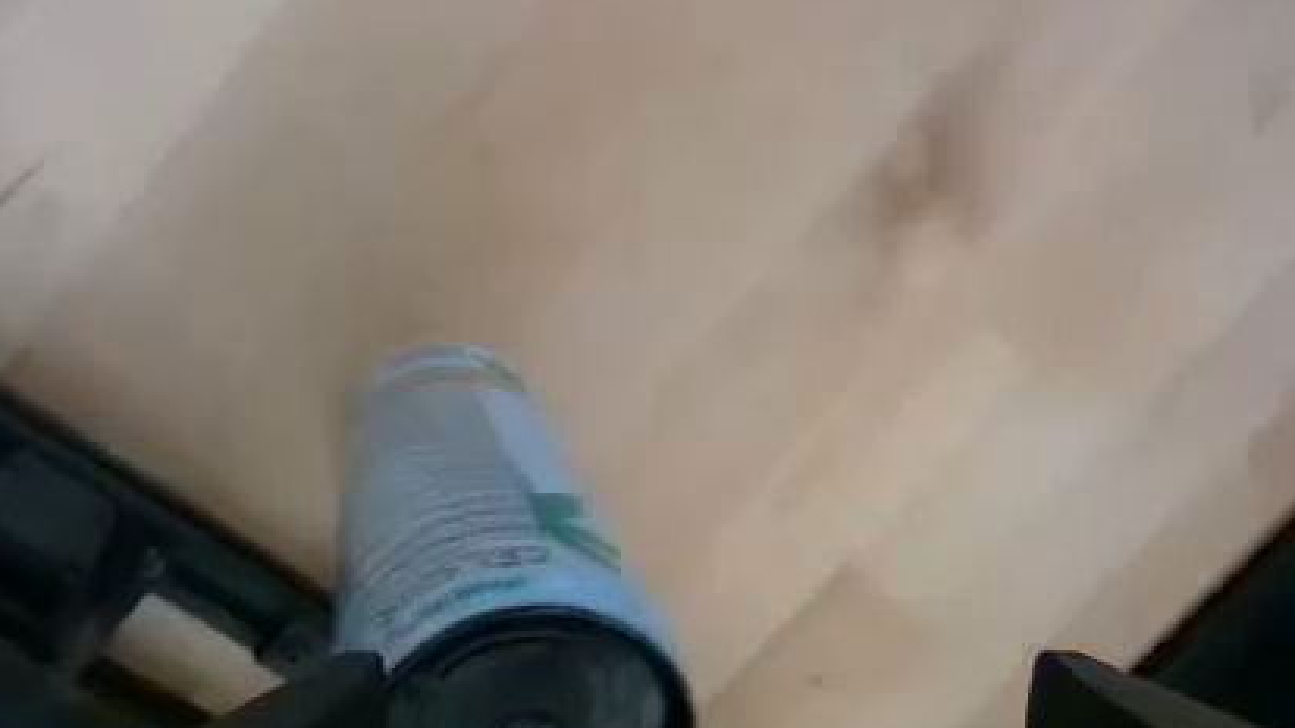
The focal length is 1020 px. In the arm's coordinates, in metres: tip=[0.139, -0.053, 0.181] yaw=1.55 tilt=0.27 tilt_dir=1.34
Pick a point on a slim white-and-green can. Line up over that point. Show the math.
Slim white-and-green can: at (487, 619)
Where the gripper would land: (459, 320)
Offset right in the image: about -0.017 m (measured in the arm's xy plane; from this camera angle, the point appears right of the landing spot)
Offset up in the image: about -0.009 m
Image right, in the arm's axes = (cos(yaw), sin(yaw)) = (cos(1.55), sin(1.55)) = (0.021, 1.000)
Image up, in the arm's axes = (-sin(yaw), cos(yaw)) = (-1.000, 0.021)
Move = offset right * image right + offset up * image up = -0.017 * (0.021, 1.000) + (-0.009) * (-1.000, 0.021) = (0.009, -0.017) m
New position = tip + move = (0.139, -0.053) + (0.009, -0.017) = (0.148, -0.070) m
Distance to move = sqrt(0.009^2 + (-0.017)^2) = 0.019 m
Lined up before the move (within 0.02 m)? 0.019 < 0.02, so yes
